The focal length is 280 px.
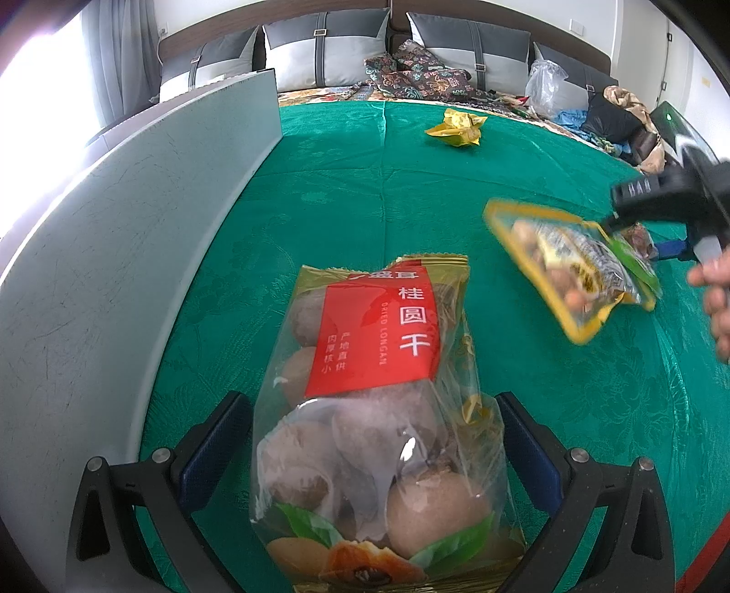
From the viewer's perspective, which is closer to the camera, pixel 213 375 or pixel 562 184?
pixel 213 375

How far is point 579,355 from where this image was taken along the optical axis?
11.8cm

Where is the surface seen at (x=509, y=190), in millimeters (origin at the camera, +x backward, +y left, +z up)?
(-213, -128, 110)

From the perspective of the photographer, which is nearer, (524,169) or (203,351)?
(203,351)

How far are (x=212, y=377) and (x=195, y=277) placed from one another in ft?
0.244

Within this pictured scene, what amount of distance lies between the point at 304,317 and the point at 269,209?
0.143 metres

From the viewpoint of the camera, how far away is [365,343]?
73 millimetres

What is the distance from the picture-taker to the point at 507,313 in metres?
0.135

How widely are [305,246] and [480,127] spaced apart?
36.0cm

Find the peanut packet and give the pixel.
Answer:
(575, 264)

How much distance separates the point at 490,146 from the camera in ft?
0.927

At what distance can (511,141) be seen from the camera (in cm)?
30.6

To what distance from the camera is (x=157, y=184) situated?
0.369 ft

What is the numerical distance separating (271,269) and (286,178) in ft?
0.384

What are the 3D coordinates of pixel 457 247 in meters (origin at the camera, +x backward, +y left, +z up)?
(-0.165, -0.055, 0.041)

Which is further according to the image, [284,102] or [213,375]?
[284,102]

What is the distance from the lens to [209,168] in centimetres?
16.0

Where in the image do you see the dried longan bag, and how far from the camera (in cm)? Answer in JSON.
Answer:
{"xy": [374, 410], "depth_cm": 6.1}

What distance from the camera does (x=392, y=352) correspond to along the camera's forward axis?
0.069 m
